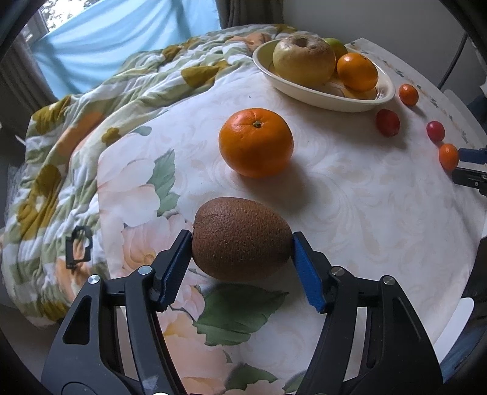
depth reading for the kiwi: 94 millimeters
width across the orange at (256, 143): 55 millimeters
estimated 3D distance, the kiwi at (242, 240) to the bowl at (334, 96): 152 millimeters
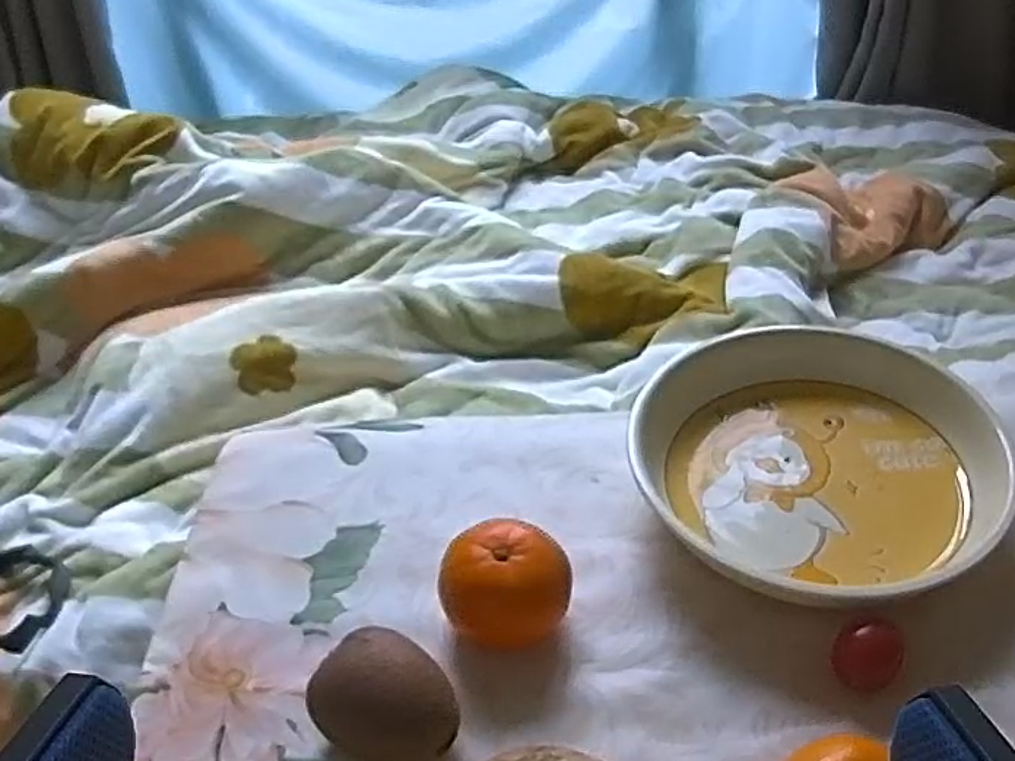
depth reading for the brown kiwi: 330 millimeters
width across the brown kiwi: 59 millimeters
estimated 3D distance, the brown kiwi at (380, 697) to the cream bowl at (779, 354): 301 millimeters
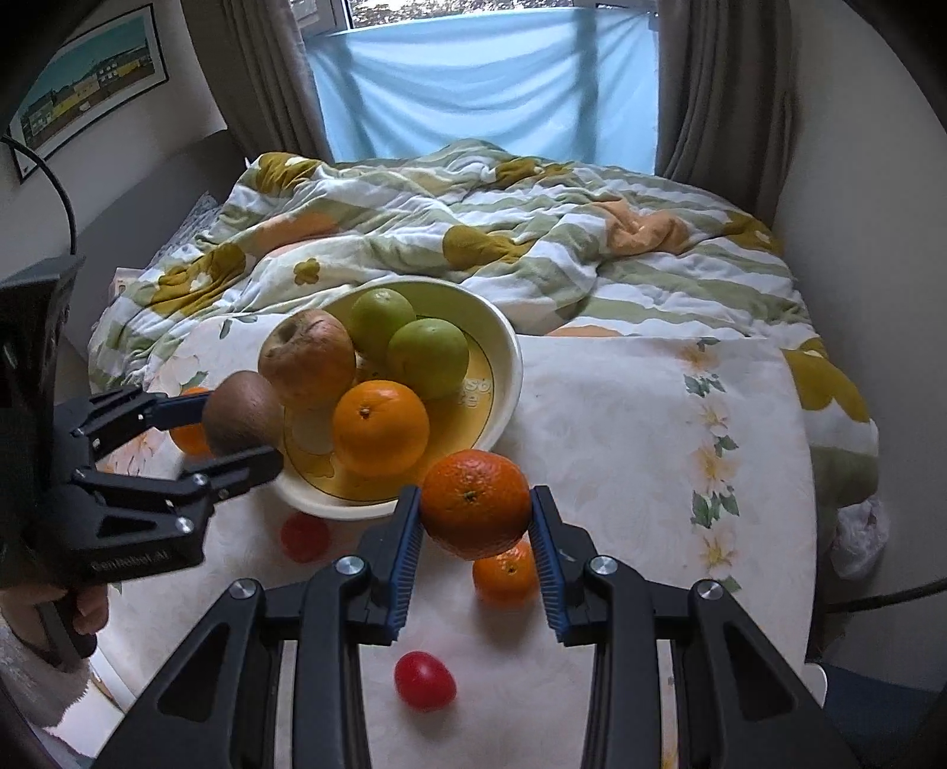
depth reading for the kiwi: 156 millimeters
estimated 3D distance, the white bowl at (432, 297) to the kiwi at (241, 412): 179 millimeters
